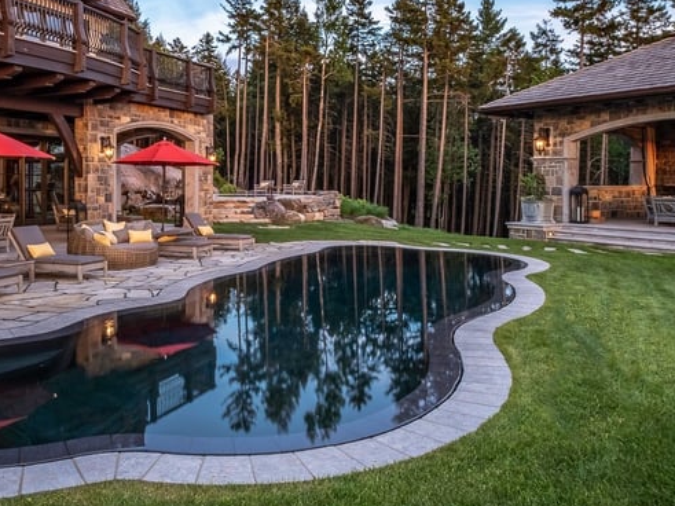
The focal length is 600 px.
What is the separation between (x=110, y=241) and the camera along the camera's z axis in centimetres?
1037

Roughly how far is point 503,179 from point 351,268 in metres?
29.5

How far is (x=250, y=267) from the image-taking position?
11164mm

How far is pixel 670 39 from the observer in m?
18.4

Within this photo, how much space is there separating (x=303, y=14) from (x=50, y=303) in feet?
90.1

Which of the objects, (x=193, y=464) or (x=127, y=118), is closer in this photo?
(x=193, y=464)

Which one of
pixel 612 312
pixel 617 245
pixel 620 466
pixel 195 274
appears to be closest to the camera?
pixel 620 466

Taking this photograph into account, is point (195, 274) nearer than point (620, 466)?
No

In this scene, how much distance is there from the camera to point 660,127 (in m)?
20.9

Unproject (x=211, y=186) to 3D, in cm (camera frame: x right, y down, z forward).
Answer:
(-387, -203, 1738)

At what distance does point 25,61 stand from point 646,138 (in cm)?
1891

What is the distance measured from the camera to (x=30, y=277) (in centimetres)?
855

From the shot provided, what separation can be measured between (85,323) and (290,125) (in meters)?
29.7

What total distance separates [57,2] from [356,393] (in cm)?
964

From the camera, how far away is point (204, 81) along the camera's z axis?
53.1 ft

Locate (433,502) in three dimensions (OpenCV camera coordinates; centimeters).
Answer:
(44, 124, 336)

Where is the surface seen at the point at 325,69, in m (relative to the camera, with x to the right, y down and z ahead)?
(-0.85, -10.30, 32.62)

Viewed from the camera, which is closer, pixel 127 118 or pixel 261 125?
pixel 127 118

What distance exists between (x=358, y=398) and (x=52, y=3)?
31.6ft

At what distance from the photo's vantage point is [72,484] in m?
3.19

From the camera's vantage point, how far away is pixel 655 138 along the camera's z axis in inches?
825

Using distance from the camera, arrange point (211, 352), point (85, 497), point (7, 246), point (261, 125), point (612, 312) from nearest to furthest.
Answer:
point (85, 497)
point (211, 352)
point (612, 312)
point (7, 246)
point (261, 125)

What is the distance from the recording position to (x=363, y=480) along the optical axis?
3.55 metres
